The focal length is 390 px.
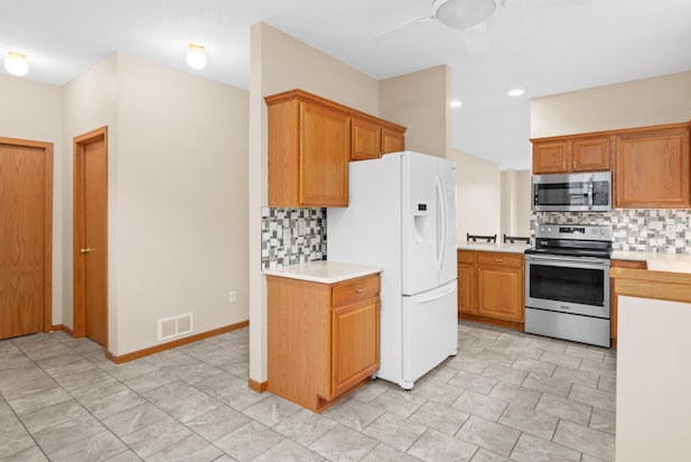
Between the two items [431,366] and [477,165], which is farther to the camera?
[477,165]

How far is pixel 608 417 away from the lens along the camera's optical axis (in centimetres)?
253

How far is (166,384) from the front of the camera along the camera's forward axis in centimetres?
299

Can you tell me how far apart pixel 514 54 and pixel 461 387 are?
2838 millimetres

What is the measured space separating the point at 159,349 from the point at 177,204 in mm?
1378

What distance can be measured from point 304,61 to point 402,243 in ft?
5.68

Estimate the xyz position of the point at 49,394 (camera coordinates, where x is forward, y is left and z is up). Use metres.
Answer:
(2.79, 2.12, -1.17)

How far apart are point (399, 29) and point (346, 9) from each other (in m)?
0.67

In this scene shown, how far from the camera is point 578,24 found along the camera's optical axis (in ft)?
9.65

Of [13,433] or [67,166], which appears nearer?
[13,433]

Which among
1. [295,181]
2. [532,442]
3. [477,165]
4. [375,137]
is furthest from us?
[477,165]

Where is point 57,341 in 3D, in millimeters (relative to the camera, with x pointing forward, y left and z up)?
(3953, 2911, -1116)

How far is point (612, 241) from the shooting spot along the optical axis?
14.0ft

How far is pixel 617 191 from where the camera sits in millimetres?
4041

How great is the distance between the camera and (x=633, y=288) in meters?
1.64

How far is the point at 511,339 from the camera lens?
411cm

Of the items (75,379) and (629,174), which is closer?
(75,379)

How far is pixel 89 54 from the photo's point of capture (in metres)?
3.46

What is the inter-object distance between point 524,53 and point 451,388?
2874mm

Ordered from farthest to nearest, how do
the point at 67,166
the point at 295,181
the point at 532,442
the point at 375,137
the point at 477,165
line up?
the point at 477,165, the point at 67,166, the point at 375,137, the point at 295,181, the point at 532,442

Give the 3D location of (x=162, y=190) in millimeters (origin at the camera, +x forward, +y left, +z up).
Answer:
(3717, 1729, 387)

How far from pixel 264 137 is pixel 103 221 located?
2.00m

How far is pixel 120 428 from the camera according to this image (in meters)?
2.36
